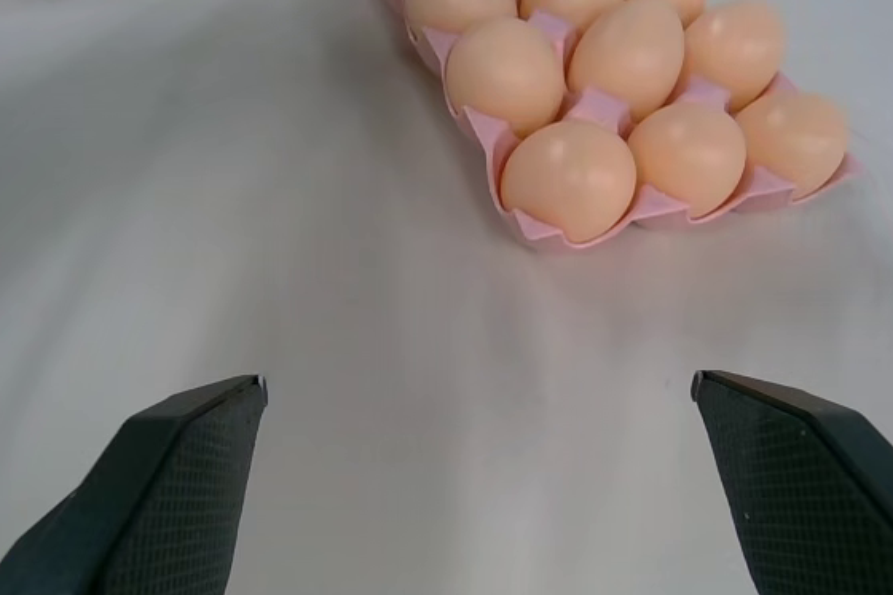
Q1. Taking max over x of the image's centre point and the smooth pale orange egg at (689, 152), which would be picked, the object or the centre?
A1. The object.

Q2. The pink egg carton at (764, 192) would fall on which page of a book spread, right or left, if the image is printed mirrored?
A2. Left.

